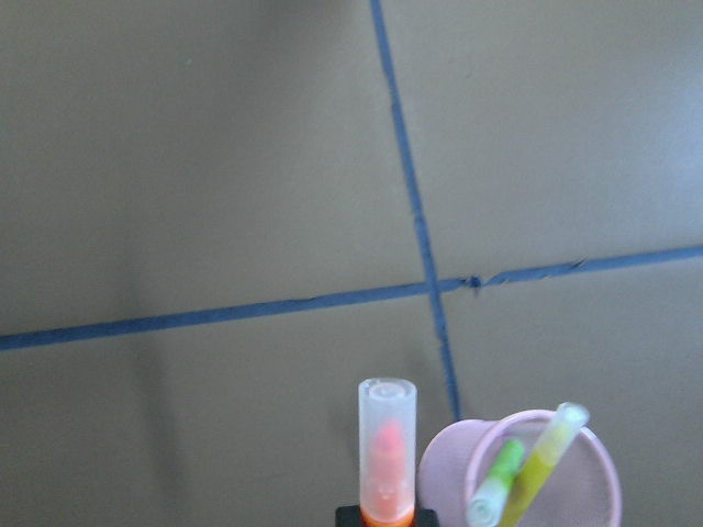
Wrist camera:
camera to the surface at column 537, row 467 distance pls 28.6 centimeters.
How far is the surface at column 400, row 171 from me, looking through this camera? 42.9 centimeters.
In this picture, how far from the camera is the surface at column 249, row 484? 34.1 centimeters.
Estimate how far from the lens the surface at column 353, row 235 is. 40.5 centimeters.
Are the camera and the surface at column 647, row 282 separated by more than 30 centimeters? Yes.
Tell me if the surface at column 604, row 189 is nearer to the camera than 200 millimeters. No.
